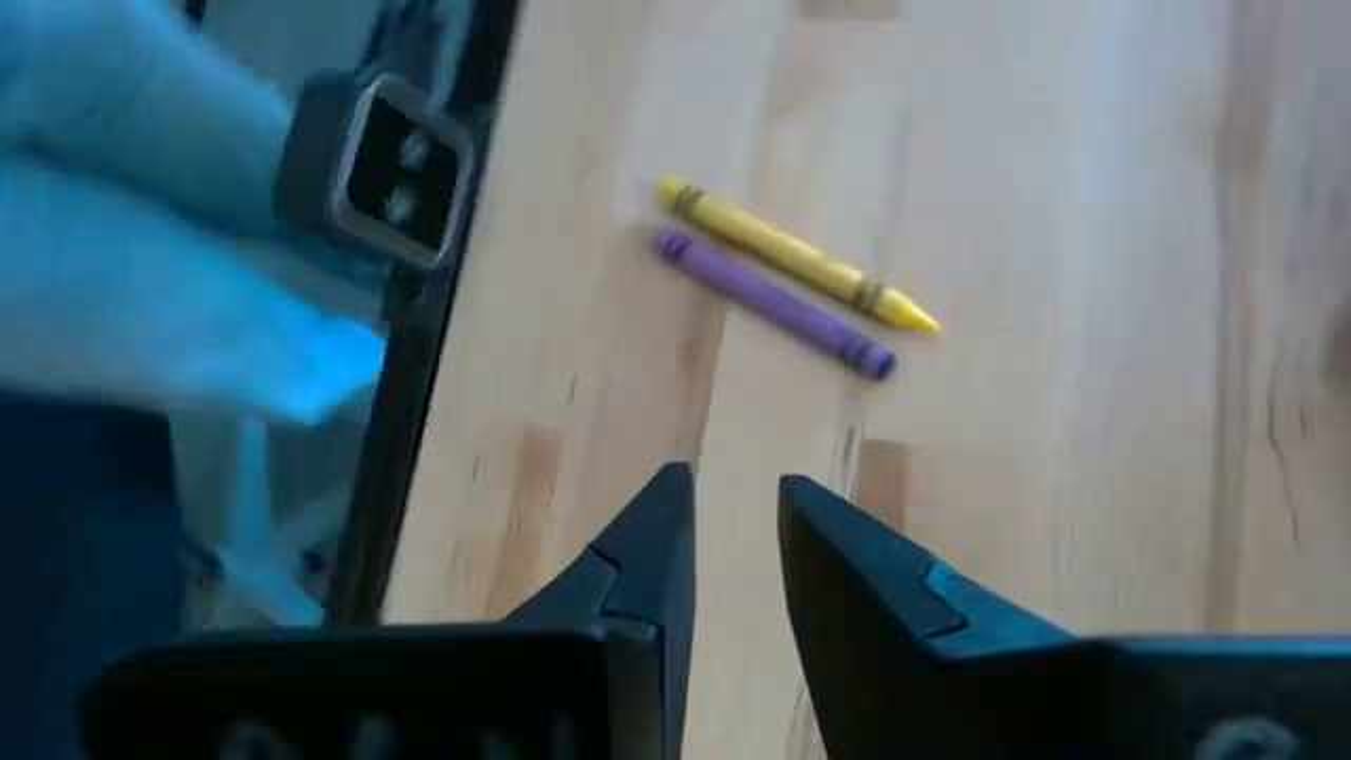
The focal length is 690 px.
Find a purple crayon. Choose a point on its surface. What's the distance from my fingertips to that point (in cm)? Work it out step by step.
Where the fingertips would meet: pixel (753, 497), depth ≈ 10.9 cm
Purple crayon: pixel (687, 254), depth ≈ 20.5 cm
Ahead = object depth − fingertip depth = 20.5 − 10.9 = 9.6 cm
Right of the fingertips ≈ -1.0 cm
Down from the fingertips ≈ -5.6 cm
Straight-line distance = √(ahead² + right² + down²) = √(9.6² + (-1.0)² + (-5.6)²) = 11.2 cm
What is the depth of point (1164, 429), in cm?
16.5
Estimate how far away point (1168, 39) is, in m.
0.181
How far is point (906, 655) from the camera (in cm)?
6.1
